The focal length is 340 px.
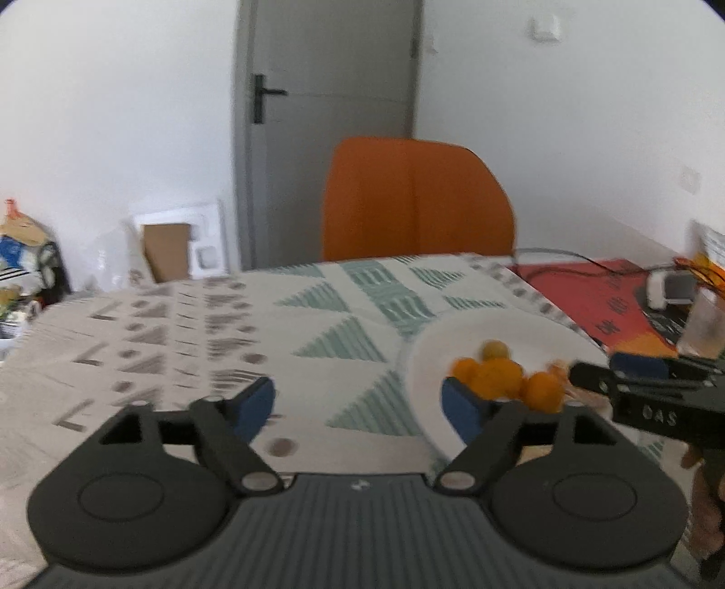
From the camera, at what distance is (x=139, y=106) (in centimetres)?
105.3

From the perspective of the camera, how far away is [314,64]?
4.033 ft

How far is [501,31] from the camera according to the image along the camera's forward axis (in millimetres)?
824

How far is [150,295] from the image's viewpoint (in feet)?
1.18

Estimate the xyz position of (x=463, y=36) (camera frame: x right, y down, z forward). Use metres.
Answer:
(0.427, -1.094, 1.016)

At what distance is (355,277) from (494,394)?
0.796 feet

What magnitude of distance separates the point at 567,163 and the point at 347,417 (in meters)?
0.95

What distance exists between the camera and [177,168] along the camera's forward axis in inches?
50.05

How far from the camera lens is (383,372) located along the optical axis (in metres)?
0.28

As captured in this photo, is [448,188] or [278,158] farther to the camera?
[278,158]

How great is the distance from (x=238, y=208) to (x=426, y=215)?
3.413 feet

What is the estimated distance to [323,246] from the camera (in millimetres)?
612

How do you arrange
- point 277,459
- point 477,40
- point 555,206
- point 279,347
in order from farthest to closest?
point 477,40 > point 555,206 > point 279,347 > point 277,459

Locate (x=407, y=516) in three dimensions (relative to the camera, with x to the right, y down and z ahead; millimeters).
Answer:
(8, 37, 50)

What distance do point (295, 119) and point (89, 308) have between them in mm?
1315

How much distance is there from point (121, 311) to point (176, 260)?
1.25 m

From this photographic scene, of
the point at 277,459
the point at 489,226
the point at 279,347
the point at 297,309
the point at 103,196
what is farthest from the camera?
the point at 103,196

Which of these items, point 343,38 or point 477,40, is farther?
point 343,38

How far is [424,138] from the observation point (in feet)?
4.81

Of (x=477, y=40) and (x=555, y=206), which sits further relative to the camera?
(x=477, y=40)

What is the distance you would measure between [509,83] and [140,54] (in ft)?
4.94

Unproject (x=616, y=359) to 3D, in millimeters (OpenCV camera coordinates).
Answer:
(172, 38, 175)

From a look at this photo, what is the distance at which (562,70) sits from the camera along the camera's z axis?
0.67 meters
